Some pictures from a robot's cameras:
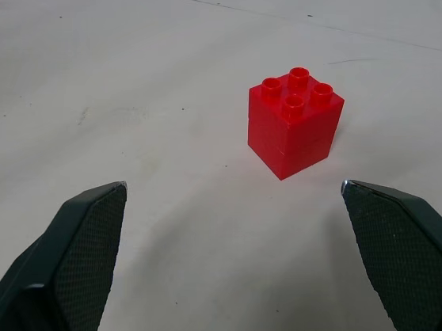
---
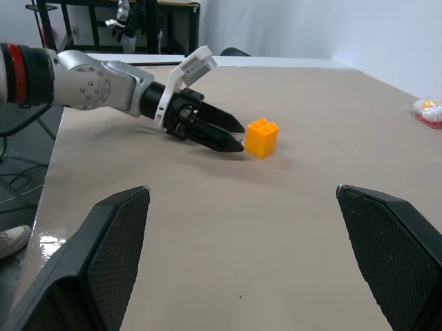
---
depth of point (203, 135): 34.6 cm.
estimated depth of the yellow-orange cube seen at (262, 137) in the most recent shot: 34.9 cm.
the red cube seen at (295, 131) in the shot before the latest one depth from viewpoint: 13.1 cm.
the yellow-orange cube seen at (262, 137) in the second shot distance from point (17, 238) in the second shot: 117.9 cm.
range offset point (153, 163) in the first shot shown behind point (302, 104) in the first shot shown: 3.3 cm.
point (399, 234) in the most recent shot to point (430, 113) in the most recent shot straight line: 57.8 cm.
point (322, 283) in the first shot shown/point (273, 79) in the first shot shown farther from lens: Point (273, 79) in the first shot shown.
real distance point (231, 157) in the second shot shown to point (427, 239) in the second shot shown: 29.5 cm.
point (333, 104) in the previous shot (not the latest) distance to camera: 13.3 cm.
